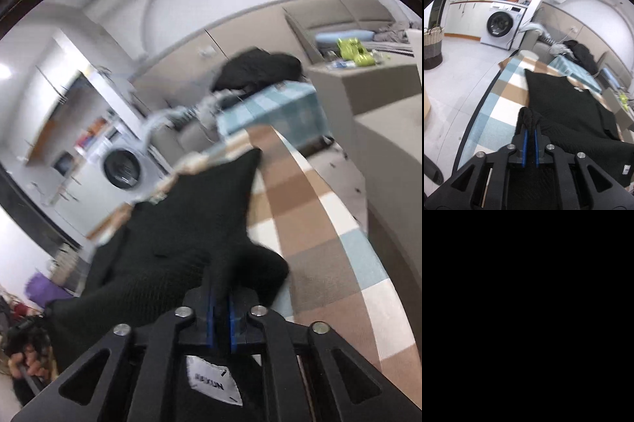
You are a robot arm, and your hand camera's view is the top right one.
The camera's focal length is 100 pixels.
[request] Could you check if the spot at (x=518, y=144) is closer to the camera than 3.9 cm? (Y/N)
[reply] N
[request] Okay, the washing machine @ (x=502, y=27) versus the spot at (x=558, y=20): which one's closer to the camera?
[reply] the washing machine @ (x=502, y=27)
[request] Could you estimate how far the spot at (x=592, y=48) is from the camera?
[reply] 202 cm
